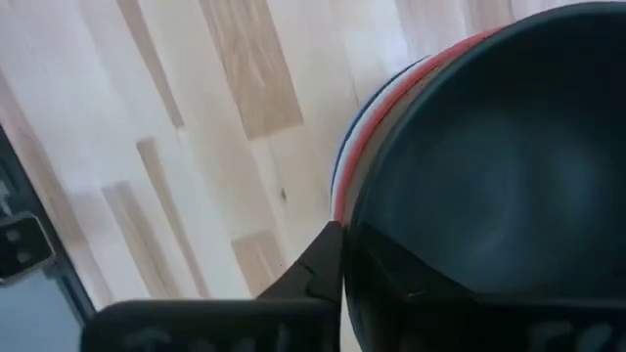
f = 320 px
Which gripper-frame move puts the fingers right at the black bowl at 489,166?
Answer:
3.0 inches to the right / 0.2 inches up / 2.1 inches forward
